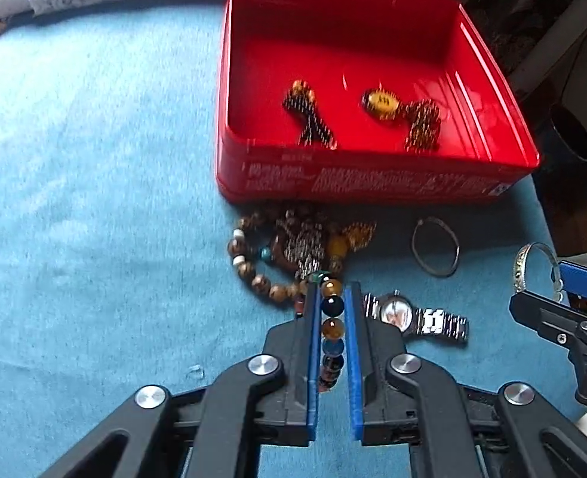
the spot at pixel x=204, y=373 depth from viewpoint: 20.0 cm
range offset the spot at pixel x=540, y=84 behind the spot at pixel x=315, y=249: 71.9 cm
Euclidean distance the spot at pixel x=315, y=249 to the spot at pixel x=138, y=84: 19.4 cm
